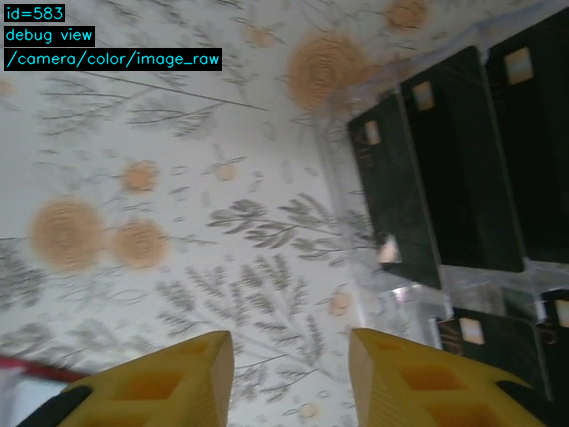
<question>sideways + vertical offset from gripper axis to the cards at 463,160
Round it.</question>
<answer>0.07 m to the right, 0.03 m up</answer>
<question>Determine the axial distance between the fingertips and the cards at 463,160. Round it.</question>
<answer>0.06 m</answer>
